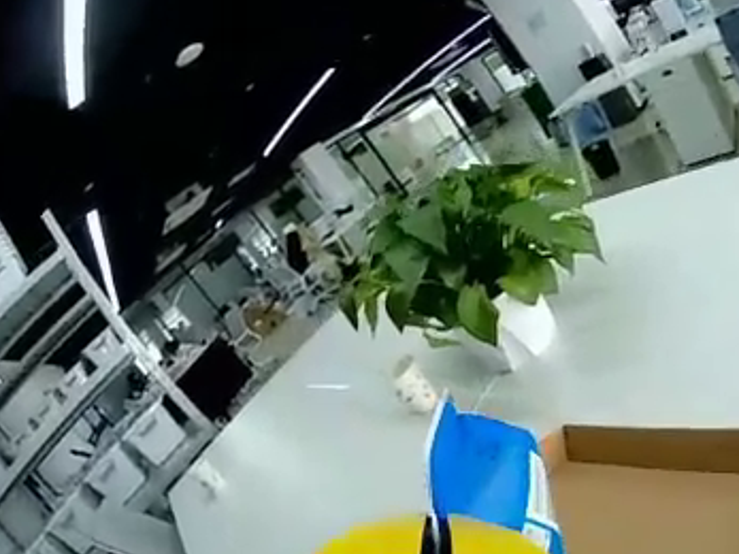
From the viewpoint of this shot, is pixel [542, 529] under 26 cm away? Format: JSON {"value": true}
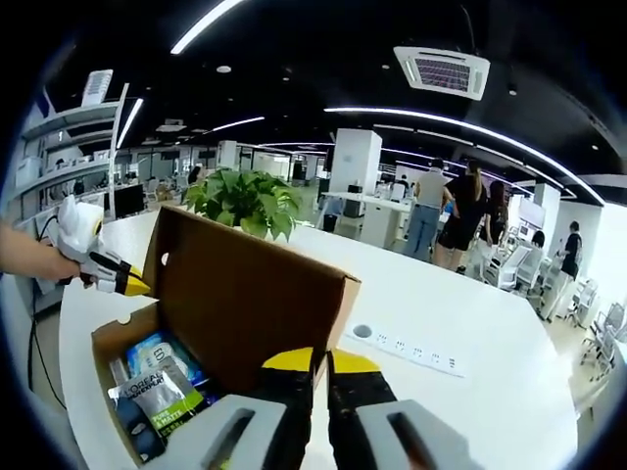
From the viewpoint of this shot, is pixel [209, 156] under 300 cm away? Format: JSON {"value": false}
